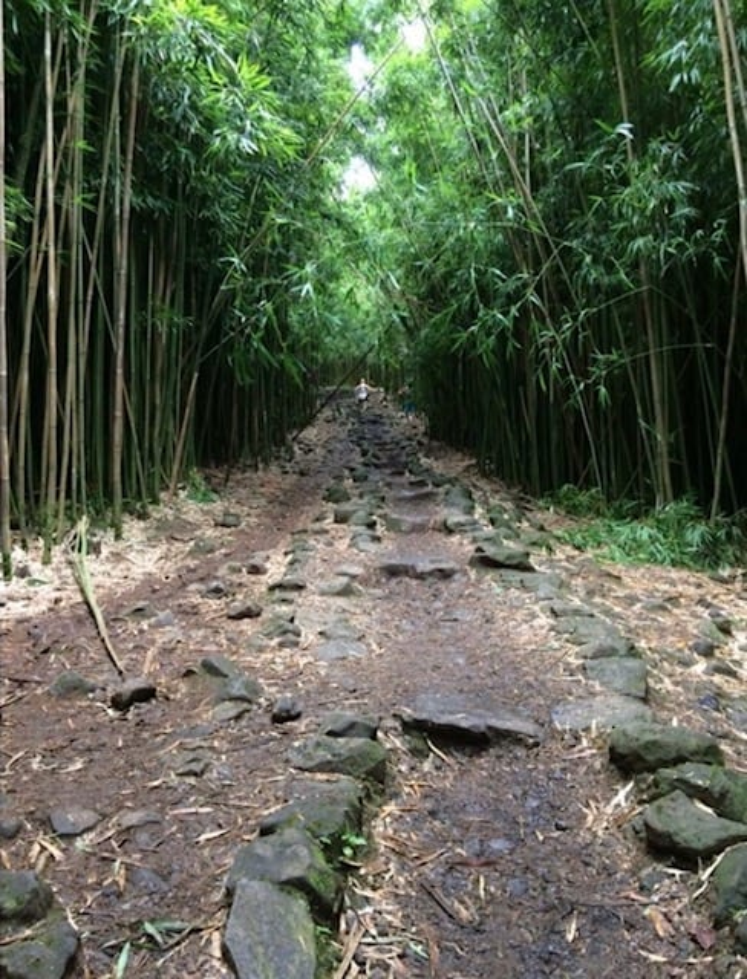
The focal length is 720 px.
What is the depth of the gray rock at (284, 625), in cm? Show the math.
Opposite edges: (262, 628), (300, 628)
Real span ≈ 12.1 cm
Span in the image = 300 - 262 = 38 px
Depth = focal length * real span / span in the image = 720 * 12.1 / 38 = 229.3 cm
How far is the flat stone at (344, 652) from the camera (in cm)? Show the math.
Opposite edges: (316, 653), (366, 647)
Real span ≈ 15.2 cm
Span in the image = sqrt((366 - 316)^2 + (653 - 647)^2) = 50 px
Depth = focal length * real span / span in the image = 720 * 15.2 / 50 = 218.9 cm
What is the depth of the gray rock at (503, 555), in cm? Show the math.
Opposite edges: (471, 559), (533, 566)
Real span ≈ 26.5 cm
Span in the image = sqrt((533 - 471)^2 + (566 - 559)^2) = 62 px
Depth = focal length * real span / span in the image = 720 * 26.5 / 62 = 307.7 cm
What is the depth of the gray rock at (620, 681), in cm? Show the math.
Opposite edges: (584, 666), (647, 681)
Real span ≈ 17.8 cm
Span in the image = sqrt((647 - 584)^2 + (681 - 666)^2) = 65 px
Depth = focal length * real span / span in the image = 720 * 17.8 / 65 = 197.2 cm
